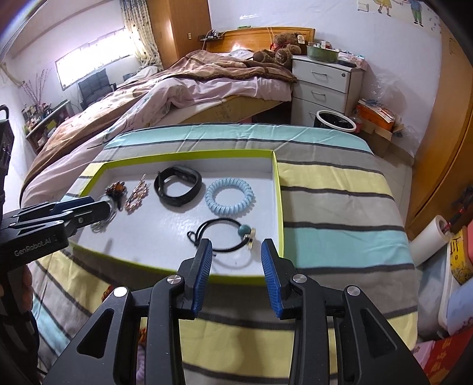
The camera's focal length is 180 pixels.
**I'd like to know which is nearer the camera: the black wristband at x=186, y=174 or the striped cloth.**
Looks like the striped cloth.

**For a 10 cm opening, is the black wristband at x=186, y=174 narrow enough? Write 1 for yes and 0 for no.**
1

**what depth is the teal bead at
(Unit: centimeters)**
16.7 cm.

